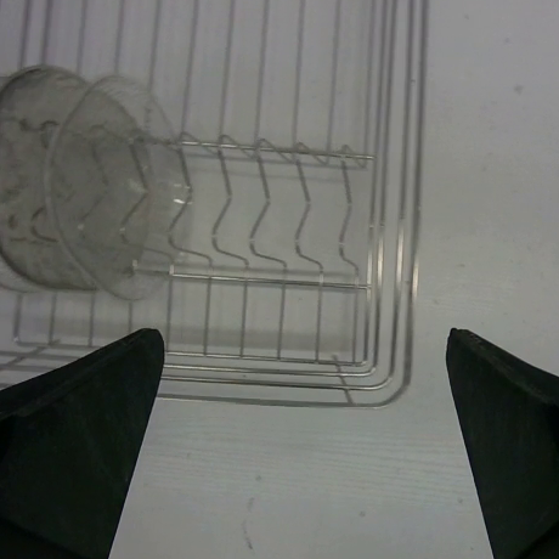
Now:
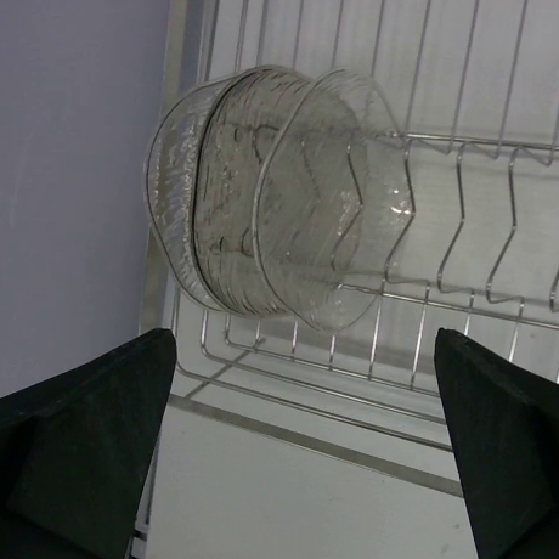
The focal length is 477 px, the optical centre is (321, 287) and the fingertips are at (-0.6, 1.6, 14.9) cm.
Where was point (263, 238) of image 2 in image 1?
[57, 213]
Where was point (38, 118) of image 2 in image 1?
out of view
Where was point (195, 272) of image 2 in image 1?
out of view
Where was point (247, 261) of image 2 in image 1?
[41, 237]
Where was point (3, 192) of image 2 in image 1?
out of view
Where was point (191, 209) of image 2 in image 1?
out of view
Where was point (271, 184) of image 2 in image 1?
[61, 161]
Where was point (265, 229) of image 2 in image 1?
[58, 205]
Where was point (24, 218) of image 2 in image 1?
out of view
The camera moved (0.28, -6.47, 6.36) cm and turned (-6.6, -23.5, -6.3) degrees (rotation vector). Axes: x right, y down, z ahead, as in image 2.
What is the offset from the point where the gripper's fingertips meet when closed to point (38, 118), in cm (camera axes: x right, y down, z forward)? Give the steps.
Match in image 1: out of view, so can't triangulate
Depth by eye ~ 30.7 cm
Right of the camera ~ -18.5 cm
Down from the camera ~ -11.0 cm
Offset = (right, down, depth) - fingertips = (-18.5, -11.0, 30.7) - (-0.6, 1.6, 14.9) = (-17.9, -12.6, 15.8) cm
Between the fingers? no
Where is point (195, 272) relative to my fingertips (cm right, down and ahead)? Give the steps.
Match in image 1: out of view, so can't triangulate
Depth by eye ~ 25.2 cm
Right of the camera = (x - centre x) * depth / focal length = (195 - 321) * 25.2 / 477 = -6.7 cm
Down from the camera = (y - centre y) * depth / focal length = (272 - 287) * 25.2 / 477 = -0.8 cm
Offset = (right, down, depth) - fingertips = (-6.7, -0.8, 25.2) - (-0.6, 1.6, 14.9) = (-6.1, -2.4, 10.3) cm
Between the fingers? no
